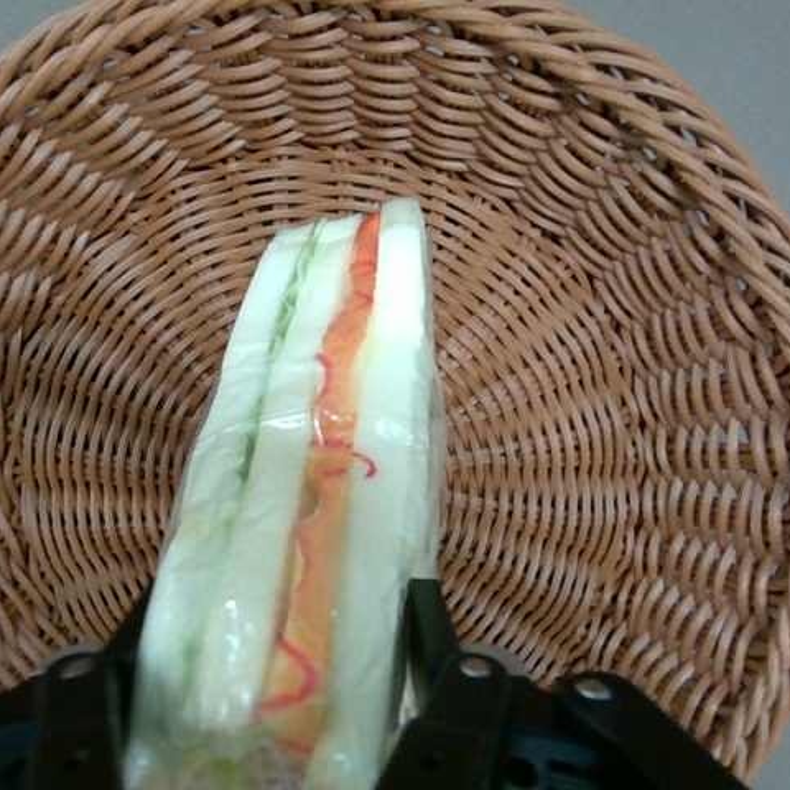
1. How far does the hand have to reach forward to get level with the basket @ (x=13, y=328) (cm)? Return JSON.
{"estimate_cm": 6.0}
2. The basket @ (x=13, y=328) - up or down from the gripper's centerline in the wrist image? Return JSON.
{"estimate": "up"}
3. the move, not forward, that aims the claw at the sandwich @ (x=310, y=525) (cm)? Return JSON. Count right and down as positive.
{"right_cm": 0.4, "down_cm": -3.0}
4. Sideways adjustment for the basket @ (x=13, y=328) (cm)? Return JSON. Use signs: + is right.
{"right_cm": -9.7}
